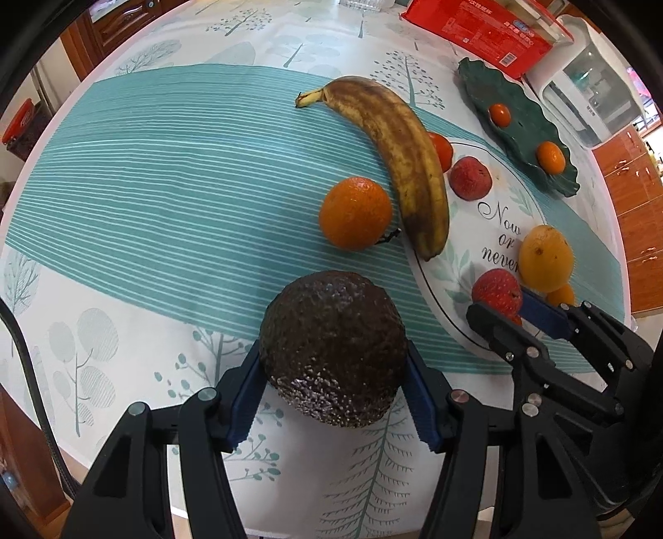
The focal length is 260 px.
the small orange located at (x=355, y=210) width (real)	3.5 cm
viewer distance to the dark avocado	8.1 cm
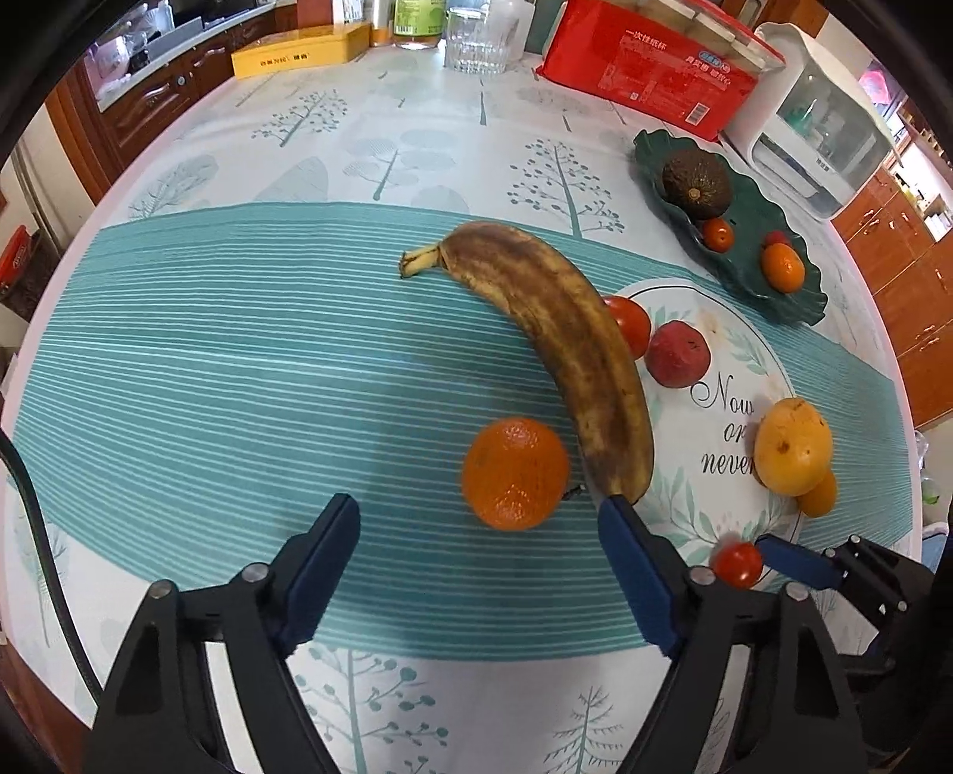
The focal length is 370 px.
the orange located at (x=514, y=477) width (real)	3.6 cm
viewer distance to the orange located at (x=514, y=477)	11.6 cm
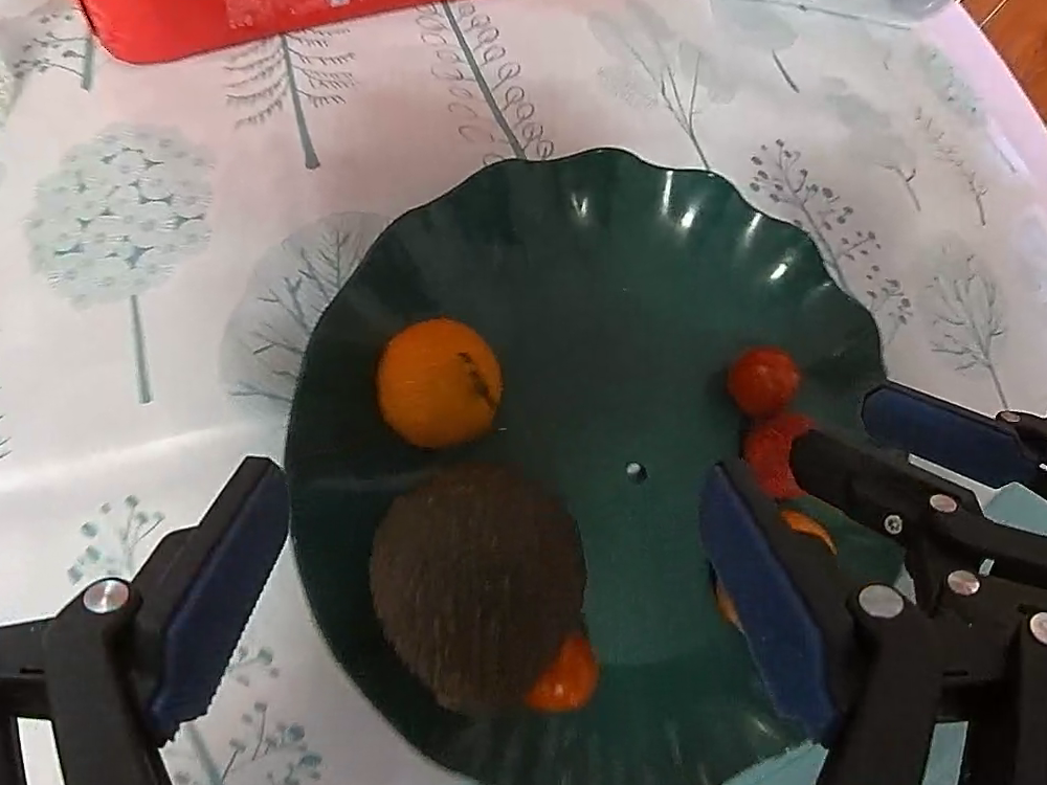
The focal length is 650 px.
viewer distance to the orange located at (x=440, y=373)	18.8 cm
